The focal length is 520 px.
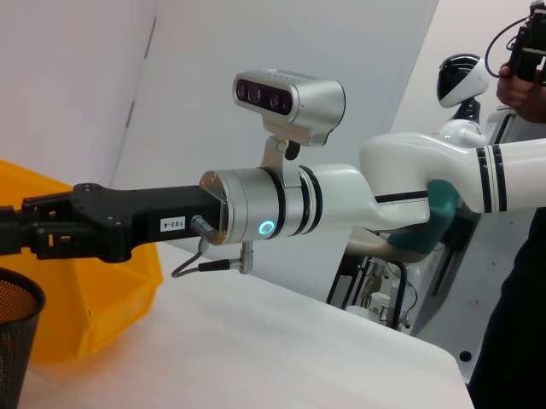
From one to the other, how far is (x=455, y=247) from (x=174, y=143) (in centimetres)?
148.9

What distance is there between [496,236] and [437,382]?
4.796 ft

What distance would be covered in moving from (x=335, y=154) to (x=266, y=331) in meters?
0.301

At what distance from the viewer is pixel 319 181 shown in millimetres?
432

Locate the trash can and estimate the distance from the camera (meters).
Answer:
(93, 282), 0.538 meters

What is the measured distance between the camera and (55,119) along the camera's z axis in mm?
654

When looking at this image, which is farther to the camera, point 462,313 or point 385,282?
point 385,282

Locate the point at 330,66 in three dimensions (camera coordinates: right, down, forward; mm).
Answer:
(94, -208, 771)

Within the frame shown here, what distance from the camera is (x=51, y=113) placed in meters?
0.638

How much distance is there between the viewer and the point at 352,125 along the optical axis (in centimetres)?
78.6

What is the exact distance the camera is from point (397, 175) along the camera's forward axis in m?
0.489

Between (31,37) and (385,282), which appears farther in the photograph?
(385,282)

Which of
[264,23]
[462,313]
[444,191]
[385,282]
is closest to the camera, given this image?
[264,23]

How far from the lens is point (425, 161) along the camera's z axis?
0.487m

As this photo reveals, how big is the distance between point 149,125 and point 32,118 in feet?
0.831

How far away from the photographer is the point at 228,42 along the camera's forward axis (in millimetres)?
789

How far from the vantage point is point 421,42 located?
0.760 m

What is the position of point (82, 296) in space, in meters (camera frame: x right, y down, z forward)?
(-0.143, 0.070, 0.405)
